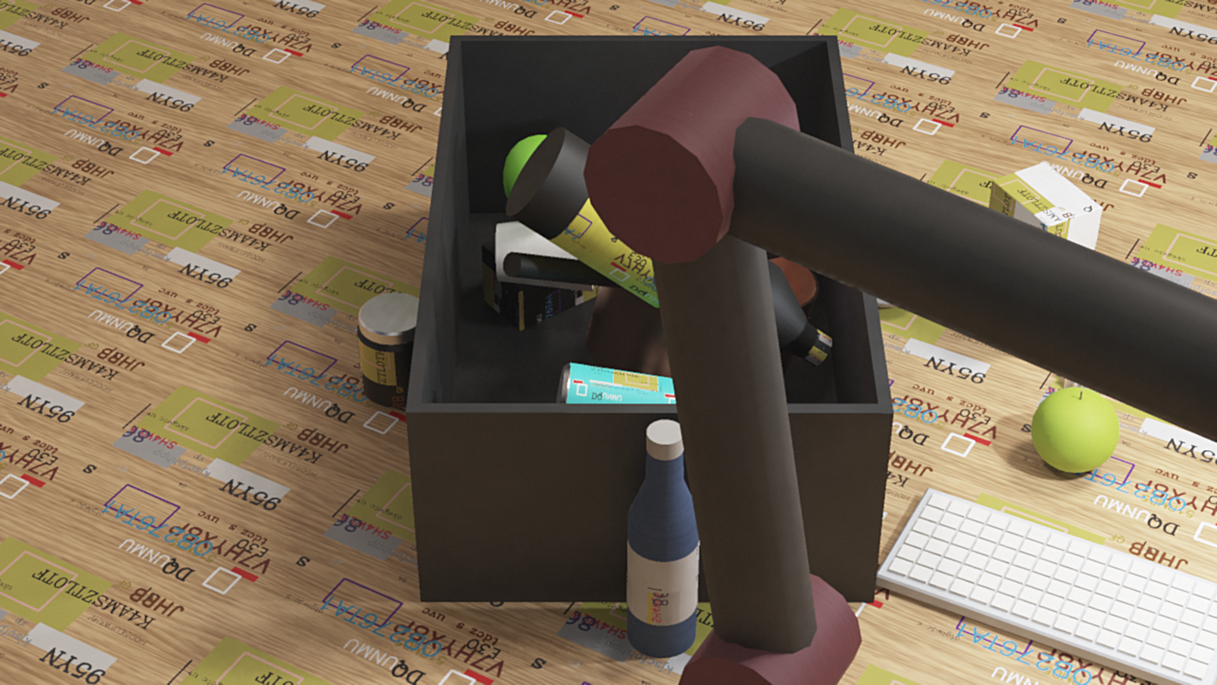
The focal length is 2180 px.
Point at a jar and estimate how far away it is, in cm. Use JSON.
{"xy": [387, 347], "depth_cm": 208.2}
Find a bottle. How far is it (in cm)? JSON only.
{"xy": [663, 551], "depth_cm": 179.4}
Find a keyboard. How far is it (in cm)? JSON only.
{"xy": [1056, 590], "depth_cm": 191.3}
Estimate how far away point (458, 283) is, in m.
2.22
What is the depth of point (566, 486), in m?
1.84
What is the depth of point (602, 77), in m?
2.27
